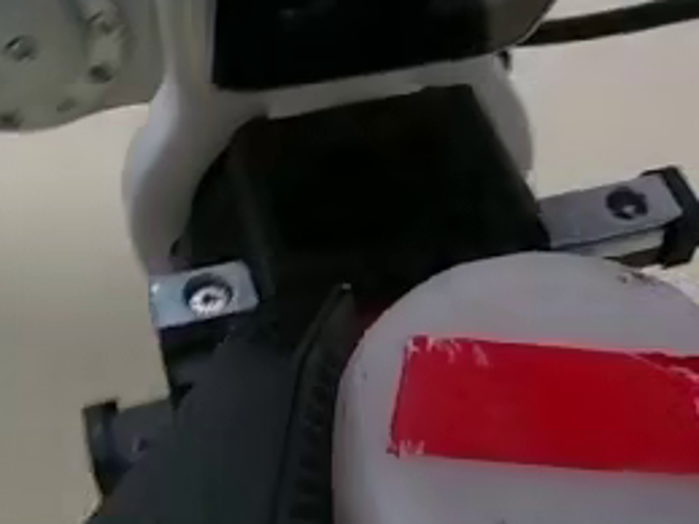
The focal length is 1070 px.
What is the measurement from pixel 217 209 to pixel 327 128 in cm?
2.0

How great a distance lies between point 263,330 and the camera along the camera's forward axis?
0.286ft

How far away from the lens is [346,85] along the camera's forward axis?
5.71 inches

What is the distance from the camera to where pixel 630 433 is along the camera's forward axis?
80 mm

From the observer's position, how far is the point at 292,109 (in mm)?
149

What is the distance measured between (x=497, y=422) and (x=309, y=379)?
1.5 cm

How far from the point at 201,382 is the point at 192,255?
0.085m

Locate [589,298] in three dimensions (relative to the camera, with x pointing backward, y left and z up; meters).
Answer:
(-0.089, -0.020, -0.003)

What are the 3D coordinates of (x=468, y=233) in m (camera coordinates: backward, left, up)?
(-0.143, -0.016, 0.004)

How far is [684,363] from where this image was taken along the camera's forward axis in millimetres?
84

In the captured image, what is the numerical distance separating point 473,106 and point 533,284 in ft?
0.218

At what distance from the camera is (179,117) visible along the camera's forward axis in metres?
0.153

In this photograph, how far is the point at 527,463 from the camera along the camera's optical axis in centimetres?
8.0

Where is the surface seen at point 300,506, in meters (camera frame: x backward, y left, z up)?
(-0.072, 0.003, -0.016)

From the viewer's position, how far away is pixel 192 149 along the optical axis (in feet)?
0.510

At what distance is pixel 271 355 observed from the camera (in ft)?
0.274
